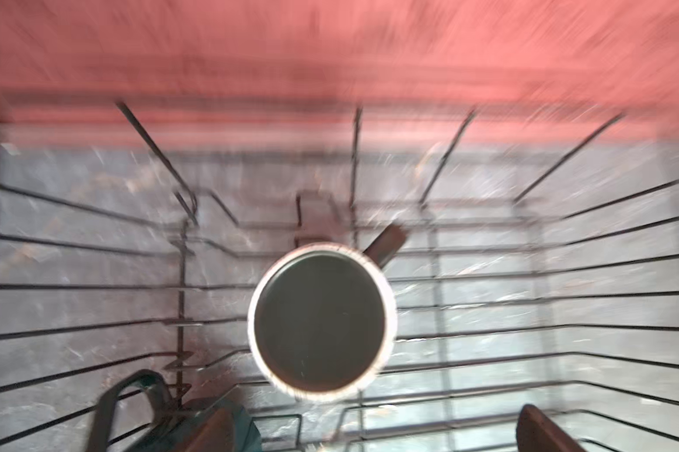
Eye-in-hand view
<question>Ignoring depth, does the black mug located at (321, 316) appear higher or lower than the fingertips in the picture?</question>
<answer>Higher.</answer>
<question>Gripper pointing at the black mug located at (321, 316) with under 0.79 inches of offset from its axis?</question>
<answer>no</answer>
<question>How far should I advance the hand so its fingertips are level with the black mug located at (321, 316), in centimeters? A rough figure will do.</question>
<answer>7 centimeters.</answer>
